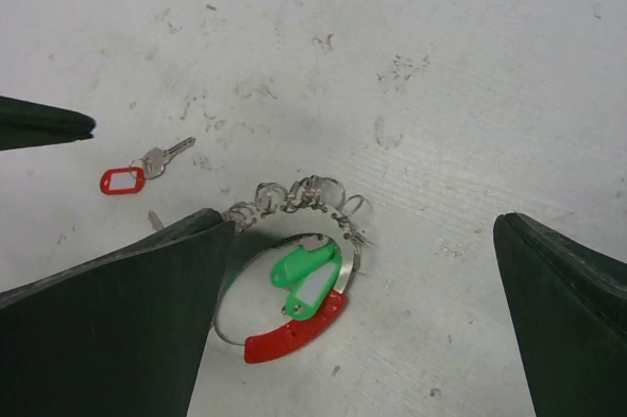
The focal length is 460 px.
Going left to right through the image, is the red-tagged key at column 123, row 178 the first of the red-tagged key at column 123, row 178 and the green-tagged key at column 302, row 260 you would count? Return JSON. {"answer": "yes"}
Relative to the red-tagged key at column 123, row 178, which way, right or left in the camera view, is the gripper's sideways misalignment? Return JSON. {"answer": "right"}
